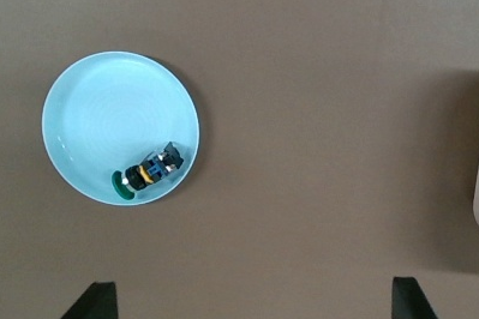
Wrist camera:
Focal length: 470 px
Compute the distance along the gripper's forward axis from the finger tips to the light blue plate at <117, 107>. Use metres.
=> 0.391 metres.
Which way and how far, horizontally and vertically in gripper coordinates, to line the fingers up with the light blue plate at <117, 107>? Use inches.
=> 7.6 inches left; 1.4 inches up.
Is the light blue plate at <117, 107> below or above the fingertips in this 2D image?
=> Above.
